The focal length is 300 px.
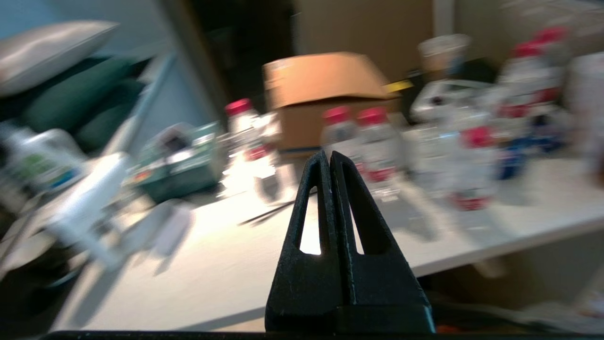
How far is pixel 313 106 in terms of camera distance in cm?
62.5

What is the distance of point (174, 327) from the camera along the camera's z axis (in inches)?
20.42

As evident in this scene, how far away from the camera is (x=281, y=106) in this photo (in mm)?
628

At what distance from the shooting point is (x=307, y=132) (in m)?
0.666

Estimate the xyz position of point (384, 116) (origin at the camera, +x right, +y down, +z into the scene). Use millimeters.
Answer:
(161, -108, 603)

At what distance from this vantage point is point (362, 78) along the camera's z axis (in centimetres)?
67.4

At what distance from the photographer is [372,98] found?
23.83 inches

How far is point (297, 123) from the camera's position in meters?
0.652

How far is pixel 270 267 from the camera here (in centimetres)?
56.4

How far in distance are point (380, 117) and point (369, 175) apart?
0.412 ft

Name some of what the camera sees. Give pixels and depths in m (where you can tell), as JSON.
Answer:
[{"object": "blurred bench", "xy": [264, 265]}, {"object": "cardboard box", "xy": [326, 94], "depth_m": 0.629}]

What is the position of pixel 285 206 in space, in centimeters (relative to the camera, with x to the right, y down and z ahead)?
(-4.0, 7.7, 66.5)
